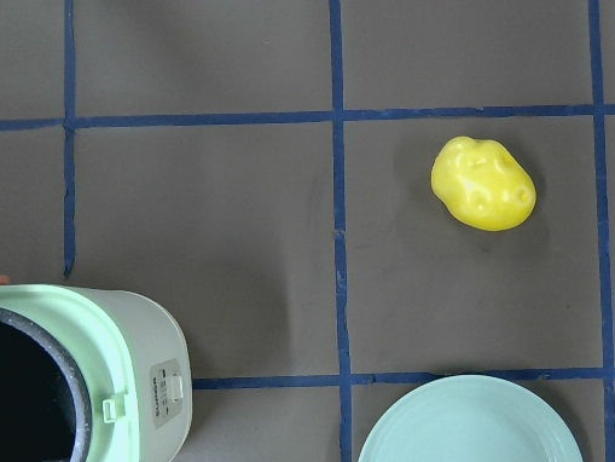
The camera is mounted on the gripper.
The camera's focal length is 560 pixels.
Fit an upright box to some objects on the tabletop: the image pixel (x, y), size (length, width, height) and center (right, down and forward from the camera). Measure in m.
yellow potato: [480, 183]; [0.088, 0.064, 0.050]; [0.146, -0.036, 0.471] m

